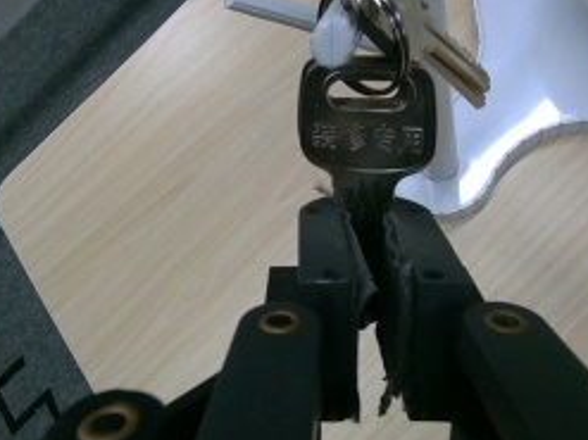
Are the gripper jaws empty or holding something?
The jaws are holding the lower part of a dark metal key.
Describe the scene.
A black gripper is holding a dark key with Chinese characters on its head, which hangs on a metal ring with another key beside it. Behind it, a white stand with a glossy, curved base sits on a light wood-grain surface. Dark grey material shows beyond the surface's edges on the left.
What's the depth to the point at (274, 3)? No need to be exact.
Roughly 152 millimeters.
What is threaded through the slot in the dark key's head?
A metal ring passes through the slot in the key's head.
